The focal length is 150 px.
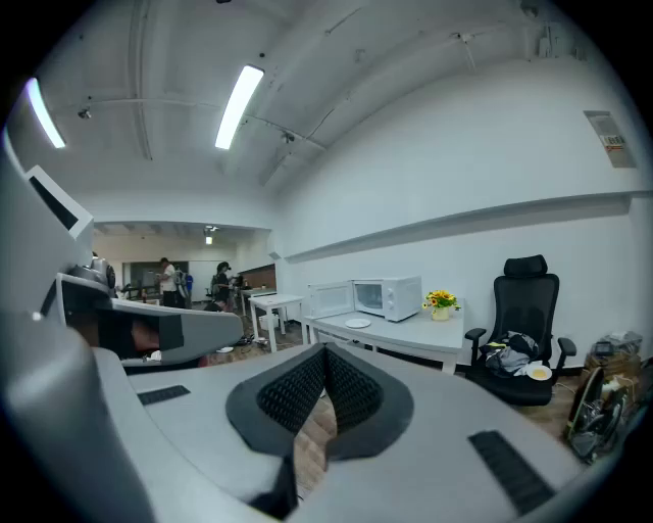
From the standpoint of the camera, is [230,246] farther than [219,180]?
Yes

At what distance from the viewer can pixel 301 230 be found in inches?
108.21

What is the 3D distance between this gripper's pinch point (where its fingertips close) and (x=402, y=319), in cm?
89.6

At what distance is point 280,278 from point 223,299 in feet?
4.500

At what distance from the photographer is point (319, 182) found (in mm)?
2339

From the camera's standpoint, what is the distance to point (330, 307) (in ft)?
3.656

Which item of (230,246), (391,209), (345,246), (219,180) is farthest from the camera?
(230,246)

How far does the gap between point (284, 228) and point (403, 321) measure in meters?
3.011

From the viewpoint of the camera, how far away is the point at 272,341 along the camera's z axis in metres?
1.786

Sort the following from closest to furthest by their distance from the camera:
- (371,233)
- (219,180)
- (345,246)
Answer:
(371,233)
(345,246)
(219,180)

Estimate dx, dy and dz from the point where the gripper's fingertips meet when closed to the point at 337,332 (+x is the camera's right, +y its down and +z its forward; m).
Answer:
(0.070, 0.368, 0.800)

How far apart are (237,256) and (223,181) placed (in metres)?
3.841

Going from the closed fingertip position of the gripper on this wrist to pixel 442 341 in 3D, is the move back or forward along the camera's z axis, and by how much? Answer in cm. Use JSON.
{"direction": "forward", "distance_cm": 40.1}

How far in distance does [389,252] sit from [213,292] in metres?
3.638

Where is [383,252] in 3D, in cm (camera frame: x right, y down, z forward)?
(66.0, -13.6, 174.8)

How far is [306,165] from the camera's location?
2602 millimetres

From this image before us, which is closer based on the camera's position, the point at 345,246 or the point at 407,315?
the point at 407,315

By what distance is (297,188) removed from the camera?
2.848 meters

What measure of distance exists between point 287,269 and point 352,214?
2.089m

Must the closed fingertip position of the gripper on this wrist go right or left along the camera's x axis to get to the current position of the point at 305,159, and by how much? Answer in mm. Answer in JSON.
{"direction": "left", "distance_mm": 378}

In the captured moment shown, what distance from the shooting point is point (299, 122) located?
5.550ft

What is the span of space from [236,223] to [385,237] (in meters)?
2.689

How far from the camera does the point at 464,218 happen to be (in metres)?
1.086

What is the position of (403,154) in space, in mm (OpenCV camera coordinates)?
(807, -1157, 1328)

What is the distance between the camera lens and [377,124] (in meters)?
1.500

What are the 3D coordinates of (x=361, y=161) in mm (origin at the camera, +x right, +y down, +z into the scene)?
(441, -1301, 1723)

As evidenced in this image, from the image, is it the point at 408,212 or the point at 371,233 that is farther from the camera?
the point at 371,233
